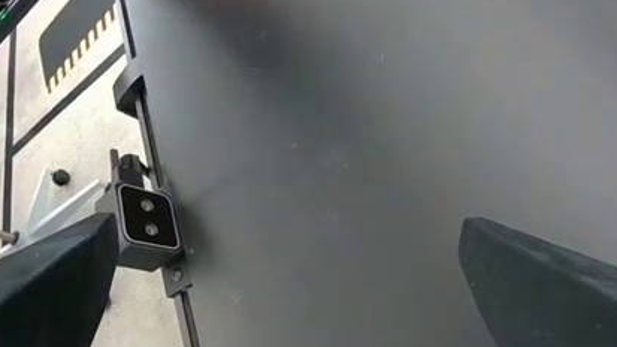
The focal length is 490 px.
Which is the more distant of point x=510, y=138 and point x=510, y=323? point x=510, y=138
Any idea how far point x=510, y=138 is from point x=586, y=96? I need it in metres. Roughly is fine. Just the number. 0.03
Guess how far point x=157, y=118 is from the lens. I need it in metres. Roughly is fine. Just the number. 0.37
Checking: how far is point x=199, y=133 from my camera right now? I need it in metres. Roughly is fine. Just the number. 0.34
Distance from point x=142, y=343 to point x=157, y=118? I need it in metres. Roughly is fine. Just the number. 1.20
